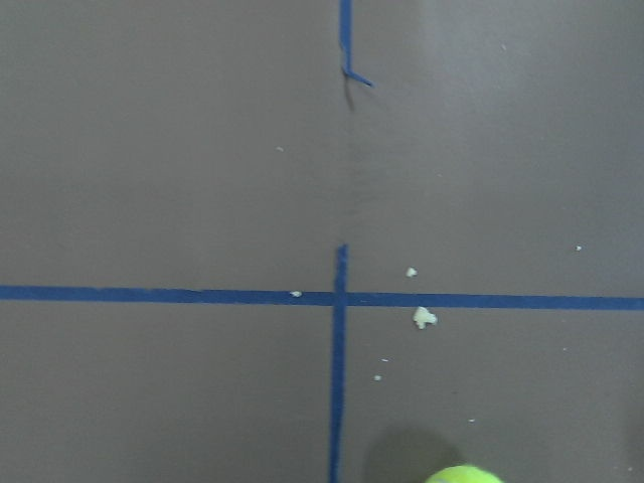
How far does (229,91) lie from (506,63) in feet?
0.738

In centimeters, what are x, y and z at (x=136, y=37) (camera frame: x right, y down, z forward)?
(-14.0, -15.6, 35.2)

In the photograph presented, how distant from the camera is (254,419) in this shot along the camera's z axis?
0.314 m

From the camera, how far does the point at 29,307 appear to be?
0.311m

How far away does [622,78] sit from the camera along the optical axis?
39.3 cm

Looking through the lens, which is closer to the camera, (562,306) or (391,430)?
(391,430)

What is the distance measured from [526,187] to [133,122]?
11.87 inches

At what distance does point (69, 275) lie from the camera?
31.7 cm

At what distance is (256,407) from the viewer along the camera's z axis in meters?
0.316

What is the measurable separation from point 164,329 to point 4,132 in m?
0.181

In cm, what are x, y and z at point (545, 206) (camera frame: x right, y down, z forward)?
(17.4, -2.9, 36.5)

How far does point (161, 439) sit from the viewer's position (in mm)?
306

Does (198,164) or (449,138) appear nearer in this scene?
(198,164)

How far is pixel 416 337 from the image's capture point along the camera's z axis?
33.6 cm

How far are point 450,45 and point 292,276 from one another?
0.227m

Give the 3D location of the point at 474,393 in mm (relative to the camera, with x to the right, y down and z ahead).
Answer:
(108, 107, 334)

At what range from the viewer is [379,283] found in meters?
0.340

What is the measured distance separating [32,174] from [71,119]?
1.88 inches

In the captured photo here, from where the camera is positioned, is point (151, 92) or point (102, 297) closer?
point (102, 297)

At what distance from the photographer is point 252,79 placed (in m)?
0.356

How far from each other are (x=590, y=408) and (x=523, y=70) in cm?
26.7
